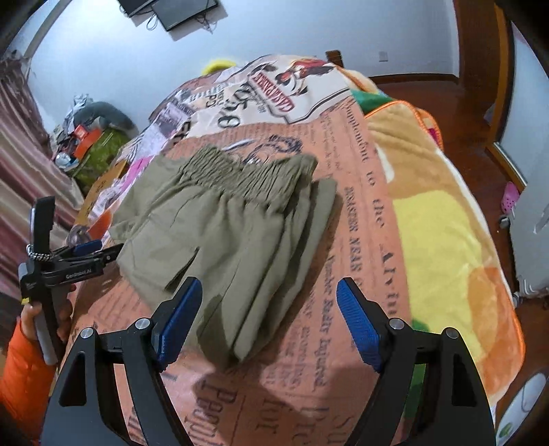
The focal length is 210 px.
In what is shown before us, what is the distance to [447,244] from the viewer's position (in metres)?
0.161

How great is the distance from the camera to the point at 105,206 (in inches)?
18.73

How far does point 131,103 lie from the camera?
4.131 ft

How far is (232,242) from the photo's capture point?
6.40 inches

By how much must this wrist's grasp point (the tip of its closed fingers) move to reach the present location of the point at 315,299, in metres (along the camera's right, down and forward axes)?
(0.036, 0.019, 0.026)

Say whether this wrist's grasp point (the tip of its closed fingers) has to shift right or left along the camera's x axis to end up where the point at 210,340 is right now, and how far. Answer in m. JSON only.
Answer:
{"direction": "left", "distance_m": 0.038}

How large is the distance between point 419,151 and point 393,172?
2.48 inches

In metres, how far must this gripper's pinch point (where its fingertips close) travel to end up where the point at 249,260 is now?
0.025

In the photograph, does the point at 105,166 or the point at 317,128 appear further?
the point at 105,166

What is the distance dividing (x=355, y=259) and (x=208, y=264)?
124 mm

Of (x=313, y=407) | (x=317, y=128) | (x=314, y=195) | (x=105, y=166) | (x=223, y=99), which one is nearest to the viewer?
(x=313, y=407)

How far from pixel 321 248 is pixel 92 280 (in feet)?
0.984

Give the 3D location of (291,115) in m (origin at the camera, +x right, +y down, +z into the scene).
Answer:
(0.046, -0.225, 0.382)

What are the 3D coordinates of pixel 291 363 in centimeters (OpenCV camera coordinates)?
(1.5, 8.8, 11.7)

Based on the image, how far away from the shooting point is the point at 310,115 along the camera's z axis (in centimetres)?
35.7

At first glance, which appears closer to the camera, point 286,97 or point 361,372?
point 361,372

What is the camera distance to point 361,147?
25.9 cm

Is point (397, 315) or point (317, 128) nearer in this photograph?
point (397, 315)

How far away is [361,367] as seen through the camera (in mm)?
109

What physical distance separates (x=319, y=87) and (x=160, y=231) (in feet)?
1.302

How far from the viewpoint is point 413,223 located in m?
0.186

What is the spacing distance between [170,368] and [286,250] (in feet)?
0.407

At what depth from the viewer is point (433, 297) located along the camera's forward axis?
14.3cm

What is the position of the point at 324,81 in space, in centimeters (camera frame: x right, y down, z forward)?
(11.9, -31.0, 35.8)

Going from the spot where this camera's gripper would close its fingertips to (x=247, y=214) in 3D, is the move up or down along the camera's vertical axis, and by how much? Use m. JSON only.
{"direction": "up", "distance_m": 0.048}

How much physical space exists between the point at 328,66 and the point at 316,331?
0.540 metres

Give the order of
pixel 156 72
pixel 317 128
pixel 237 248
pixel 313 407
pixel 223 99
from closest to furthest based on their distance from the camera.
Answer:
pixel 313 407
pixel 237 248
pixel 317 128
pixel 223 99
pixel 156 72
